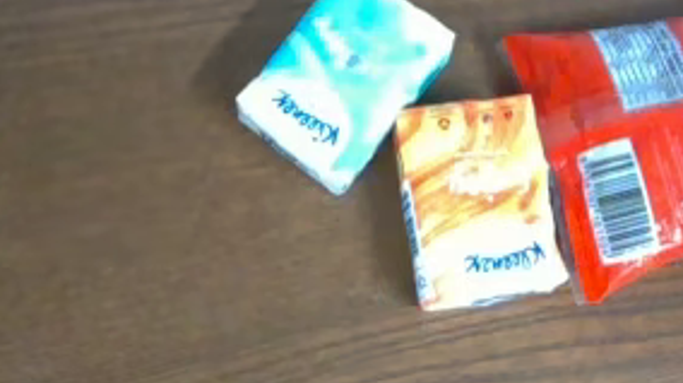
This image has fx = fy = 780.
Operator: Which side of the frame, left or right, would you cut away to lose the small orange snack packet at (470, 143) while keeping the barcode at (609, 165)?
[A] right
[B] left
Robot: B
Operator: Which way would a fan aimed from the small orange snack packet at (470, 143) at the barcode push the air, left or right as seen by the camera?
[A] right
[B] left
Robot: A
